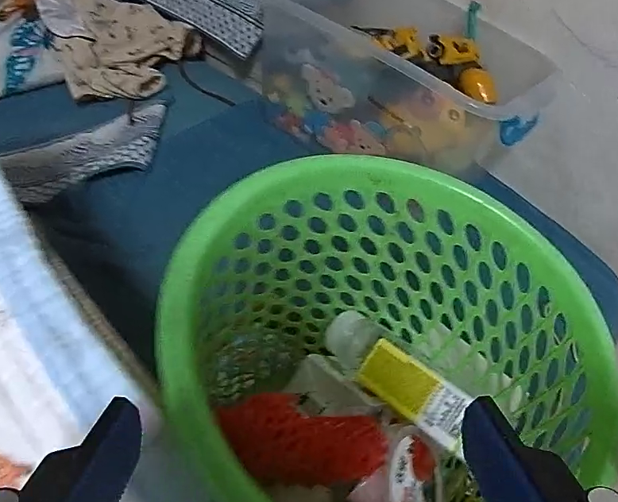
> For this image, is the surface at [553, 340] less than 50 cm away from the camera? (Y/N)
Y
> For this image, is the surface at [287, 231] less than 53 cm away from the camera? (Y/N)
Y
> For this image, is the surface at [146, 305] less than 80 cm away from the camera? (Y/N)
Y
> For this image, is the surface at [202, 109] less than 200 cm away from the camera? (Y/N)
Y
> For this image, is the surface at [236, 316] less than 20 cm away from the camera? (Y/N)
N
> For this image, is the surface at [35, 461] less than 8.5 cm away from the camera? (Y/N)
N
